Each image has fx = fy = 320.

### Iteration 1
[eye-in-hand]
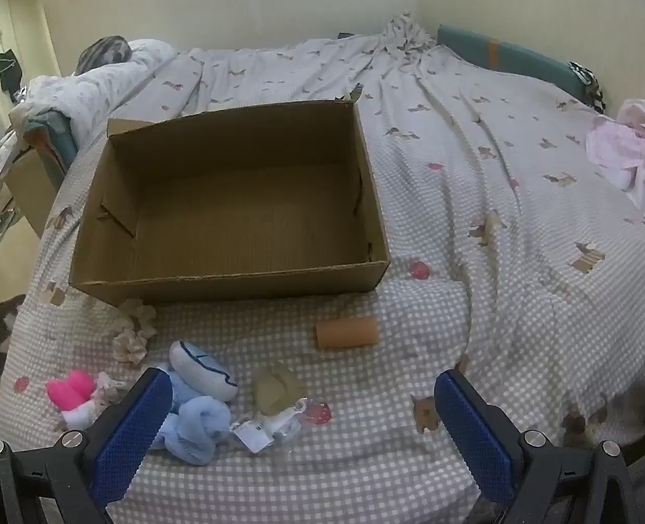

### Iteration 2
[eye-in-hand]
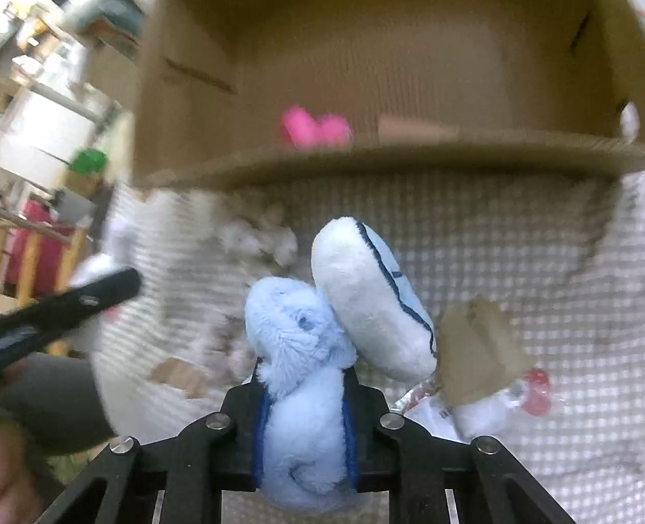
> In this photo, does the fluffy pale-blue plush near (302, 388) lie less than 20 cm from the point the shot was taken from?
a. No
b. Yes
b
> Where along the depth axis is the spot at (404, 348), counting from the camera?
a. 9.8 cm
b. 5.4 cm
a
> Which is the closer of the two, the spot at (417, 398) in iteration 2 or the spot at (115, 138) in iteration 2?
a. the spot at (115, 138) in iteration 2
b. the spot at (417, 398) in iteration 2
b
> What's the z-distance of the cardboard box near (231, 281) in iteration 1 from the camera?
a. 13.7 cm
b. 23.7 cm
b
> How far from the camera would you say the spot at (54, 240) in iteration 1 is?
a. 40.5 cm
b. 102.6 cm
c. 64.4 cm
a
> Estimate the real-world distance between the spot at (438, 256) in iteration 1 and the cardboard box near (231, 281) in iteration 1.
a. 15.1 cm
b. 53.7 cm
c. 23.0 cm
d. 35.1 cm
c
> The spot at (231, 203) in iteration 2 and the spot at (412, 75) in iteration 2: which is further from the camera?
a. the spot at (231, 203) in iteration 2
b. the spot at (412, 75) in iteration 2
a
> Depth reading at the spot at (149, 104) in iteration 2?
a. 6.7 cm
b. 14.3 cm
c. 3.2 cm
b
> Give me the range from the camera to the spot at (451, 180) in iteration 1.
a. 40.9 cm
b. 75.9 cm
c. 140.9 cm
a
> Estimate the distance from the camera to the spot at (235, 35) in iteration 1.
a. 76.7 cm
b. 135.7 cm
b
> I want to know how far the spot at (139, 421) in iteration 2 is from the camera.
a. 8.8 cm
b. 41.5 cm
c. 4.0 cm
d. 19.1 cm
d
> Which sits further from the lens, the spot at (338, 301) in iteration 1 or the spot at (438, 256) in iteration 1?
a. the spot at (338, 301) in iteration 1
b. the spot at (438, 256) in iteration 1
b
